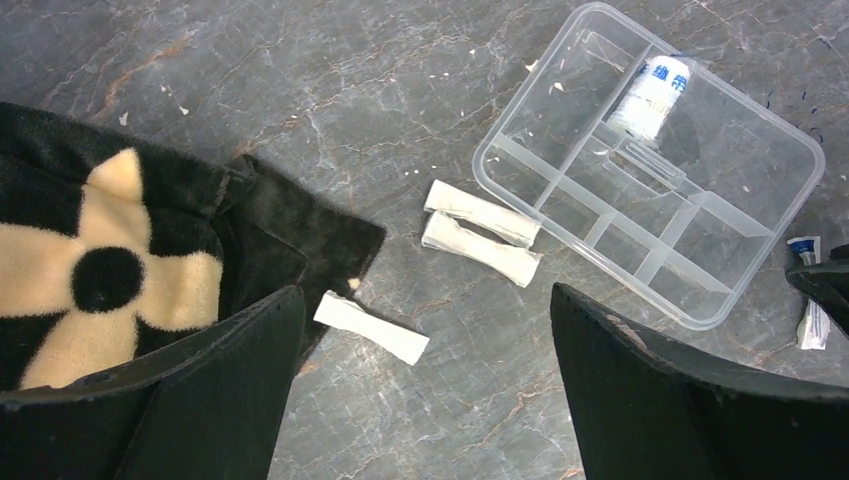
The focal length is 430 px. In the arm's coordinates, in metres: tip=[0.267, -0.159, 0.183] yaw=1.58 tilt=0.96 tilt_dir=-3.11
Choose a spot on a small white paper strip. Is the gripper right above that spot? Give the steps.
Small white paper strip: at (340, 314)
Where the gripper would land: (433, 283)
Offset right in the image ~ -0.066 m
Offset up in the image ~ -0.022 m
Image right, in the arm's axes = (cos(yaw), sin(yaw)) = (cos(1.58), sin(1.58)) = (-0.009, 1.000)
Image up, in the arm's axes = (-sin(yaw), cos(yaw)) = (-1.000, -0.009)
Move = offset right * image right + offset up * image up = -0.066 * (-0.009, 1.000) + (-0.022) * (-1.000, -0.009) = (0.023, -0.066) m
New position = tip + move = (0.267, -0.159) + (0.023, -0.066) = (0.290, -0.225) m
Distance to move = sqrt(0.023**2 + (-0.066)**2) = 0.070 m
Lined up (within 0.02 m)? 0.070 >= 0.02, so no
